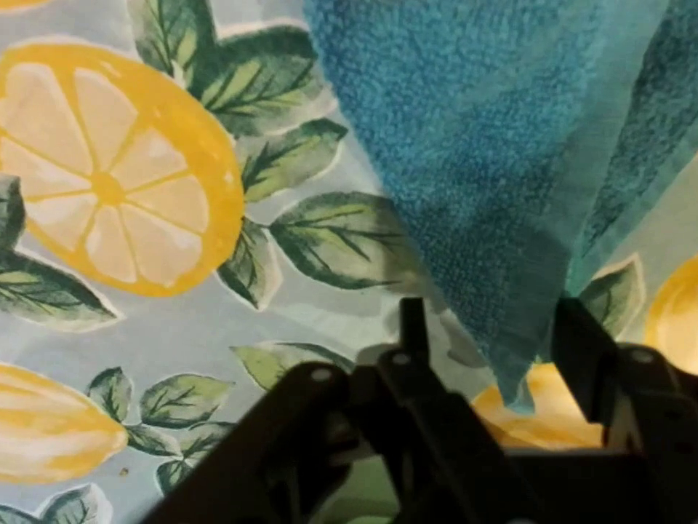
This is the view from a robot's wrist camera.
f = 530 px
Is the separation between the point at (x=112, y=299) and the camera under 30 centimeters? Yes
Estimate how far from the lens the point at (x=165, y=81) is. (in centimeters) 15.3 centimeters
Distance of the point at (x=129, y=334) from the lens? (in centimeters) 20.2 centimeters
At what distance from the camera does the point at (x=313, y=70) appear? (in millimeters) 148 millimeters
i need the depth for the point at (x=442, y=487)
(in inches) 3.2 inches
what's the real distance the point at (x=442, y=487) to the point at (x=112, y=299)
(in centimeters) 15.0 centimeters
